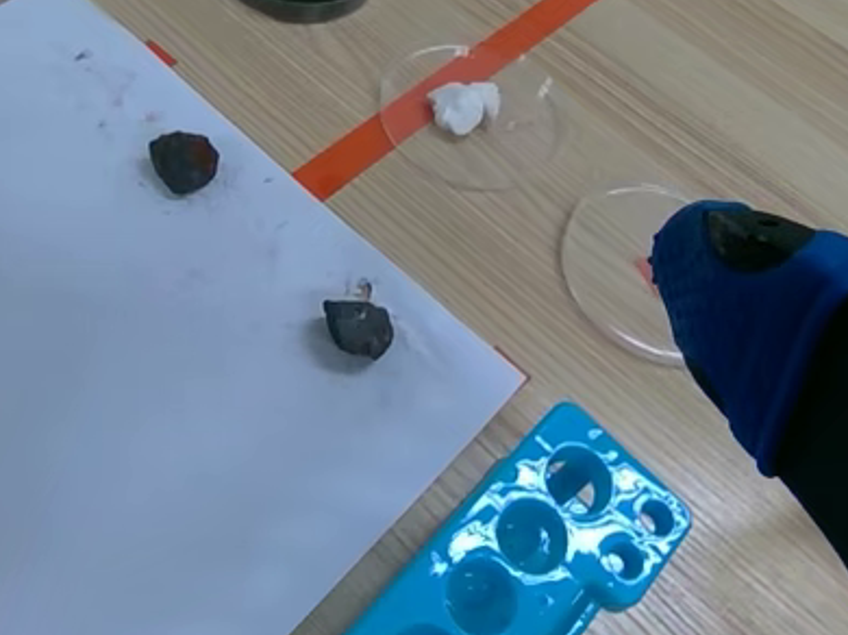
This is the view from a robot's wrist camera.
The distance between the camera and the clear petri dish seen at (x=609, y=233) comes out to 0.387 m.
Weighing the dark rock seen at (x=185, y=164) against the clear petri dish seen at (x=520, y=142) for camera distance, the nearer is the dark rock.
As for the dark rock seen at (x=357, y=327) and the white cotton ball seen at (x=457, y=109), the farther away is the white cotton ball.
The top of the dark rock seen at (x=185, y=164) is 0.018 m above the work surface.
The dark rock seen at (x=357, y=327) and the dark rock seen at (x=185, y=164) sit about 0.102 m from each other.
